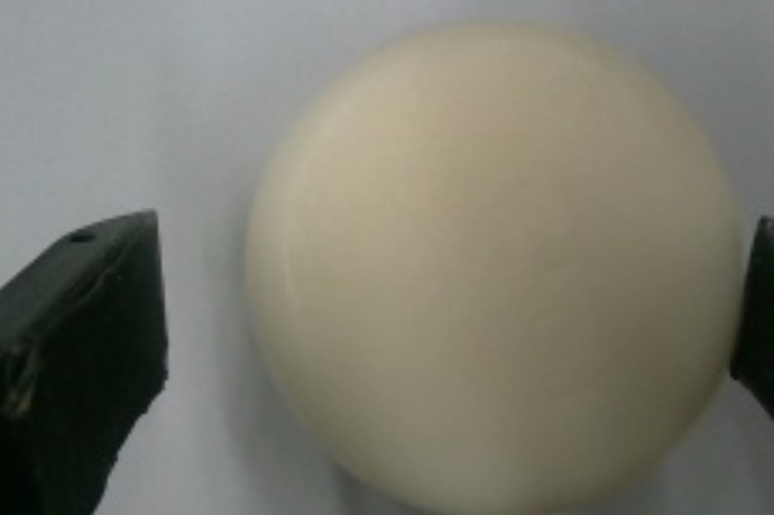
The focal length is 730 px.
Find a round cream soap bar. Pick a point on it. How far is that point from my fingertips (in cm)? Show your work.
Where the fingertips would meet: at (433, 264), depth ≈ 11.2 cm
Round cream soap bar: at (499, 264), depth ≈ 8.9 cm
Ahead = object depth - fingertip depth = 8.9 - 11.2 = -2.3 cm
Right of the fingertips ≈ 0.6 cm
Down from the fingertips ≈ -0.1 cm
Straight-line distance = sqrt(ahead^2 + right^2 + down^2) = sqrt((-2.3)^2 + 0.6^2 + (-0.1)^2) = 2.4 cm
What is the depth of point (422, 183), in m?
0.090
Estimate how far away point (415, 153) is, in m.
0.091
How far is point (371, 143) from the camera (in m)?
0.092
